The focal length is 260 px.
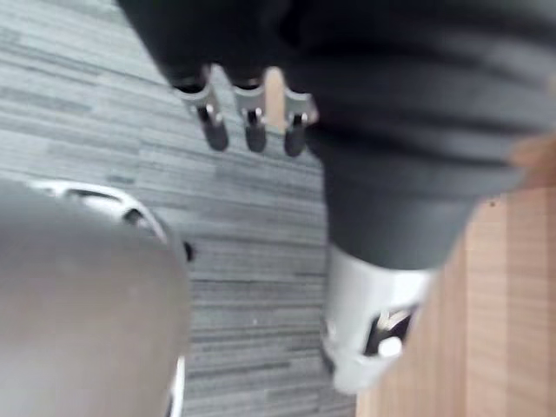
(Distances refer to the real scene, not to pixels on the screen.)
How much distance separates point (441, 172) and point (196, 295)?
0.594 m

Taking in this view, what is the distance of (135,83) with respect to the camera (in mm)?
575

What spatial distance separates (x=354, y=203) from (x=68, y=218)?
0.109m

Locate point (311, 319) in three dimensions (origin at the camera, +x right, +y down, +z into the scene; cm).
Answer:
(6.8, 26.4, 67.2)

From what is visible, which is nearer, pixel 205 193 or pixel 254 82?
pixel 254 82

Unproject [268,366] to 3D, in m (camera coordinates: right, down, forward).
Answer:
(-0.040, 0.351, 0.613)

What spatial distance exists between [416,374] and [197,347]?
22.90 inches

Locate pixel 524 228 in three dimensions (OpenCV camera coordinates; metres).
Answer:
(0.616, 0.031, 0.673)

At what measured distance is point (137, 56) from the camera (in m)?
0.583

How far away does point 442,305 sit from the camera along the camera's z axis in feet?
2.547

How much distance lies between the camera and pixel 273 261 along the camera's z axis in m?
0.649

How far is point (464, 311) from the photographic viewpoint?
0.799m

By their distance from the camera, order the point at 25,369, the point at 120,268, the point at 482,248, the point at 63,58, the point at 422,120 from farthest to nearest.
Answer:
1. the point at 482,248
2. the point at 63,58
3. the point at 120,268
4. the point at 25,369
5. the point at 422,120

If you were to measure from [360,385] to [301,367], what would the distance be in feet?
1.968

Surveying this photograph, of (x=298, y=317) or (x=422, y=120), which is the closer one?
(x=422, y=120)

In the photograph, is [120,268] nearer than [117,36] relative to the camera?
Yes

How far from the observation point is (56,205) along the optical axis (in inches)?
4.08

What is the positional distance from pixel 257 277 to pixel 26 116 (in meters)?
0.555

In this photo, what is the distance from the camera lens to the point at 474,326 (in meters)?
0.763

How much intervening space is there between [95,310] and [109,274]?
0.049 feet

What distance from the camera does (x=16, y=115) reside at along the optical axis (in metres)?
0.484

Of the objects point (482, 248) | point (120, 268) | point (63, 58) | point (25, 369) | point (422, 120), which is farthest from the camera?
point (482, 248)

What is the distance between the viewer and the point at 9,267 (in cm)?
7.5
